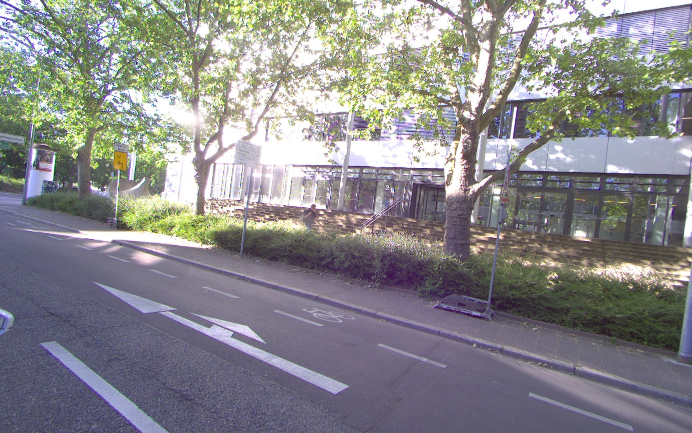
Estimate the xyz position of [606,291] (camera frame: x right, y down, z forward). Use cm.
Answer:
(552, 133, 758)

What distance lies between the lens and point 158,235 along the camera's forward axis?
14.0 m

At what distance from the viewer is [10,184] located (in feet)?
131

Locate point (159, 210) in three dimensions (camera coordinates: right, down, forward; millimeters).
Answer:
(-7869, -626, 14838)

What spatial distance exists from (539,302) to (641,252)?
8.51 meters

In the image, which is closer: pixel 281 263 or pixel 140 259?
pixel 140 259

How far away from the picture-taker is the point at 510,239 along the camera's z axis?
581 inches

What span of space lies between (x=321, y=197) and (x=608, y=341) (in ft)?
84.9

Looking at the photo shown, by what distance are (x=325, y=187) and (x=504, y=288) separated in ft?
83.4

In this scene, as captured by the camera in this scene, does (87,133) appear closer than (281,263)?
No

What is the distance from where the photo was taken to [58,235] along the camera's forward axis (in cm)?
1198

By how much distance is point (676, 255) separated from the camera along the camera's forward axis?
40.6ft

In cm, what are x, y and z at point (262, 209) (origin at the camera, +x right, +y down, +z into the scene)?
(-534, -97, 2222)

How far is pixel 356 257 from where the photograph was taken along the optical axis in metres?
10.1

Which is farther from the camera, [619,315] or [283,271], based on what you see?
[283,271]

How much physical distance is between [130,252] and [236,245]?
3016mm

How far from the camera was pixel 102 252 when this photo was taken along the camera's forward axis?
32.0ft

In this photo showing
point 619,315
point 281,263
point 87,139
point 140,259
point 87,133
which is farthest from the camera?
point 87,139

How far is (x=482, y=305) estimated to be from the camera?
7244 mm

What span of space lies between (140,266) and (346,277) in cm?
501

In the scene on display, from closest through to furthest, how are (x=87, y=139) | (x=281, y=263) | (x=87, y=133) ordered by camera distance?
(x=281, y=263)
(x=87, y=133)
(x=87, y=139)

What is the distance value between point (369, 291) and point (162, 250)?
6.87m

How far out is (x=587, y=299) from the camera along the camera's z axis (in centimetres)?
720
